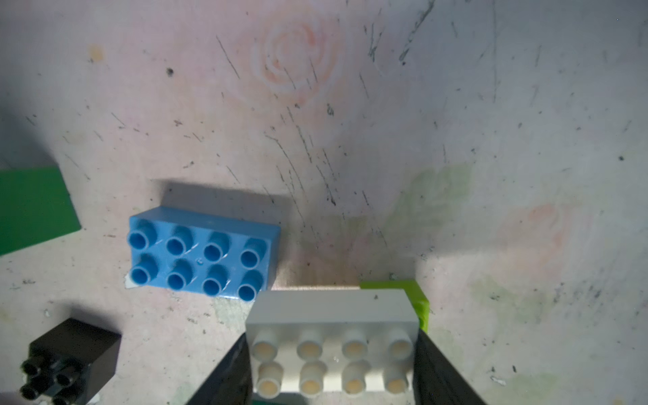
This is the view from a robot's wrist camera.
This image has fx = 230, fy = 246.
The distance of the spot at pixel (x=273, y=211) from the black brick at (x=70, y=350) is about 13.1 centimetres.
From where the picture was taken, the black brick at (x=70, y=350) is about 12.3 centimetres away.
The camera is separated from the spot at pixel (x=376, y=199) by 11.8 centimetres.
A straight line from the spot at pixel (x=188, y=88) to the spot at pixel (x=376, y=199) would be 10.4 centimetres long.
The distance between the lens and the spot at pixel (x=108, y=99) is 11.0 centimetres.
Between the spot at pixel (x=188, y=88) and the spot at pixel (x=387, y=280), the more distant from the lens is the spot at pixel (x=387, y=280).
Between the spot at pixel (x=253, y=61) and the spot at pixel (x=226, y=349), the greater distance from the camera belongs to the spot at pixel (x=226, y=349).
